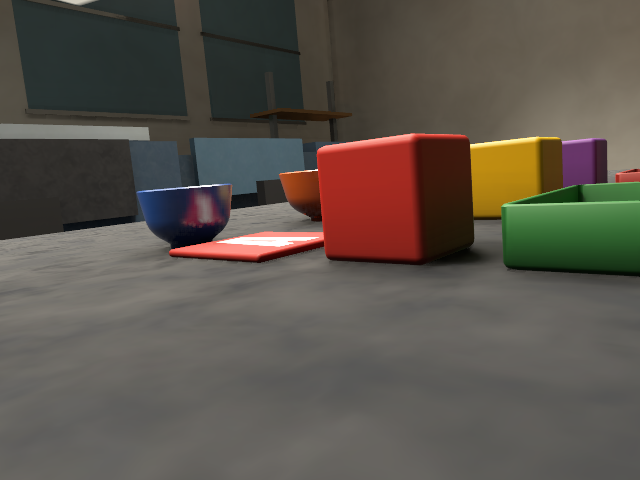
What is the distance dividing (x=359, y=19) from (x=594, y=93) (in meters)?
2.547

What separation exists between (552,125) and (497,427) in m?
4.730

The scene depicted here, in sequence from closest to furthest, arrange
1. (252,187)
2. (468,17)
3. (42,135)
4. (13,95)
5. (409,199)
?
(409,199) → (42,135) → (252,187) → (13,95) → (468,17)

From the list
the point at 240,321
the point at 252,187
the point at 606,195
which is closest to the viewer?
the point at 240,321

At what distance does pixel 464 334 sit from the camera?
144 millimetres

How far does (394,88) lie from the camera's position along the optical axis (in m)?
5.187

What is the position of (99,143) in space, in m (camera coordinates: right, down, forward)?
(-0.887, -0.388, 1.971)

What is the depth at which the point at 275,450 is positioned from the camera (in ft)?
0.296

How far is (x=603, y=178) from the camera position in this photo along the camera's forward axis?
1.879 ft

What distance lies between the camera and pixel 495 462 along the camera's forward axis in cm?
8.1

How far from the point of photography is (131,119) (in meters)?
3.794

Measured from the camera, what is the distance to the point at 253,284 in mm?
241

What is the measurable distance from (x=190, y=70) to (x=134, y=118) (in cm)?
71.7

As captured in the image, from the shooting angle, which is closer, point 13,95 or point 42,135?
point 42,135

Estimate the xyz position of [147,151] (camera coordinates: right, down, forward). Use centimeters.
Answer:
(-76.0, -39.0, 215.9)

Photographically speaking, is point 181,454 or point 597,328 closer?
point 181,454

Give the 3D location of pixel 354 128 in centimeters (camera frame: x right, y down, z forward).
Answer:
(39.4, -127.3, 559.0)

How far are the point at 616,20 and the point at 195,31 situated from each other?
3.427 metres

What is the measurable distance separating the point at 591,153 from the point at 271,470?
1.871ft

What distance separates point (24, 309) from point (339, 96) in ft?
18.689

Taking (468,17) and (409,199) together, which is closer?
(409,199)

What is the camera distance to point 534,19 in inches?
166.28

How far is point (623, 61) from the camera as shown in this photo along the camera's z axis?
151.97 inches
